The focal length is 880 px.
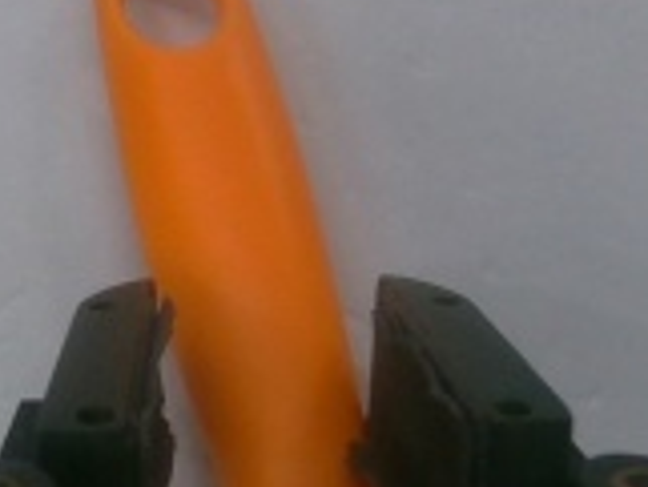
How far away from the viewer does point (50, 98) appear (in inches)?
5.43

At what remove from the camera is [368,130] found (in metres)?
0.140

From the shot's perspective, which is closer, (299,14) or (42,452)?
(42,452)

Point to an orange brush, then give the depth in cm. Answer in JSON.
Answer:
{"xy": [227, 219], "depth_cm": 9.8}

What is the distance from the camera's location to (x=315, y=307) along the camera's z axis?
0.098 m

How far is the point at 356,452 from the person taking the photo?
0.302 feet

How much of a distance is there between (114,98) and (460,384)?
0.079 meters

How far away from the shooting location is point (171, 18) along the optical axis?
0.479 feet

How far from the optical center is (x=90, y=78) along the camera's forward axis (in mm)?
140

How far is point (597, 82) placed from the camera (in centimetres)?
14.8

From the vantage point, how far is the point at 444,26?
15.0cm

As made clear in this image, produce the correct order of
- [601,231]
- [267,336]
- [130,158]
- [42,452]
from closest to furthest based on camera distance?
[42,452], [267,336], [130,158], [601,231]

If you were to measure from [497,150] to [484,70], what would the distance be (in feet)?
0.048

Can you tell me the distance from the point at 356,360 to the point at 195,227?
0.085ft

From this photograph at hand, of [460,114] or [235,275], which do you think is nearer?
[235,275]

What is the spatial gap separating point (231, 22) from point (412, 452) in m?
0.069

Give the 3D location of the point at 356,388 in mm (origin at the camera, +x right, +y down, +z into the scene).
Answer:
(3, 16, 97)

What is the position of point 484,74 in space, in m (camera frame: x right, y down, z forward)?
(0.025, -0.027, 0.147)
